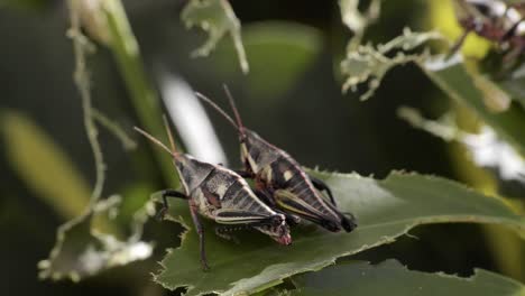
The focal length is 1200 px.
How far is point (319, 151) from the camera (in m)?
0.25
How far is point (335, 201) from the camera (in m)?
0.17
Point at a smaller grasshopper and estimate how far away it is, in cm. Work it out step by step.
Position in the image: (284, 178)
Opposite edges: (196, 94), (349, 231)
Size in pixels = sqrt((349 - 196)^2 + (231 - 94)^2) = 205 px
Physical size: about 3.0 cm
Distance from the camera = focal length * physical size / size in pixels = 1200 * 3.0 / 205 = 17.6 cm
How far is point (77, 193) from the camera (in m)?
0.26
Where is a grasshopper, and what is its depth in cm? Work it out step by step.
Position in the image: (220, 199)
Opposite edges: (135, 128), (289, 243)
Size in pixels = sqrt((289 - 135)^2 + (243 - 128)^2) = 192 px
Physical size: about 2.7 cm
Distance from the camera = focal length * physical size / size in pixels = 1200 * 2.7 / 192 = 16.9 cm
